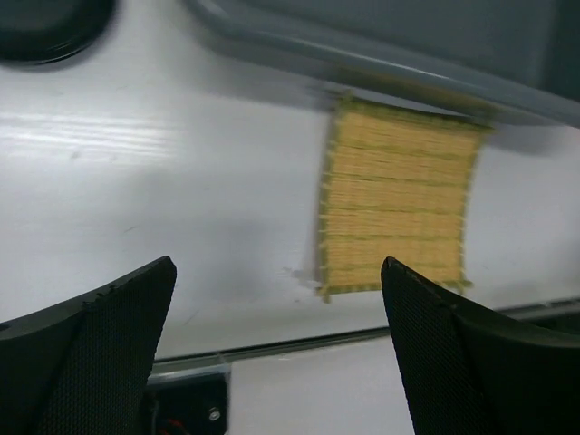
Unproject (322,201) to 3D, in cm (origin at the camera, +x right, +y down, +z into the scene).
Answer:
(3.4, -2.0, 38.3)

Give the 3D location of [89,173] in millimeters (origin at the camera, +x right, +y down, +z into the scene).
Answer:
(-170, -40, 299)

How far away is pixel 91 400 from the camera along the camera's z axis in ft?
0.286

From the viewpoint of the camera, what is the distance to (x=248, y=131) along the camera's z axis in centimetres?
34.4

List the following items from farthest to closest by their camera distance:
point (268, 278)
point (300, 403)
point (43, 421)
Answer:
point (300, 403) → point (268, 278) → point (43, 421)

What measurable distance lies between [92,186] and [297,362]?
0.276 metres

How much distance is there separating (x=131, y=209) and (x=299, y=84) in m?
0.201

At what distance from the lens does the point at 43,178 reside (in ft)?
0.940

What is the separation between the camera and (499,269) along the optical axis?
51.4 cm

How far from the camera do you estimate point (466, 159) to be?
1.449 feet

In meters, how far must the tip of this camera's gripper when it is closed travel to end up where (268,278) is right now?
0.231

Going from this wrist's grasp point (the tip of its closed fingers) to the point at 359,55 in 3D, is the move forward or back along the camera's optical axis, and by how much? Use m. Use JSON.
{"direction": "forward", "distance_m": 0.084}

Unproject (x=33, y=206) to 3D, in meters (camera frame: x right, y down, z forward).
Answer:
(-0.209, -0.012, 0.287)

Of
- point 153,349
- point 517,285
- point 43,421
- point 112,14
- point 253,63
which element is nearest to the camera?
point 43,421

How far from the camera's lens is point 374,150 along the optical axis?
39.8 cm

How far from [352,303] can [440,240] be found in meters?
0.141

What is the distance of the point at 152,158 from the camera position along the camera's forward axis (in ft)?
1.035

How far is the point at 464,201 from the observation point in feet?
1.497

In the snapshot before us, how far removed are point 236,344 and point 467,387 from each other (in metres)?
0.328

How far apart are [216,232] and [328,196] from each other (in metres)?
0.125

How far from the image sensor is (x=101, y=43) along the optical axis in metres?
0.288

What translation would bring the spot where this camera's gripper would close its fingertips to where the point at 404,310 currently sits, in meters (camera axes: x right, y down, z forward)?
(0.043, 0.012, -0.035)

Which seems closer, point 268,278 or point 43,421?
point 43,421

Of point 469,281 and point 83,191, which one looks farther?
point 469,281

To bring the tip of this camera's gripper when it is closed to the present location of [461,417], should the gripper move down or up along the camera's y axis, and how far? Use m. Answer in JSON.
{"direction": "down", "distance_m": 0.027}

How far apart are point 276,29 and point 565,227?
1.887ft
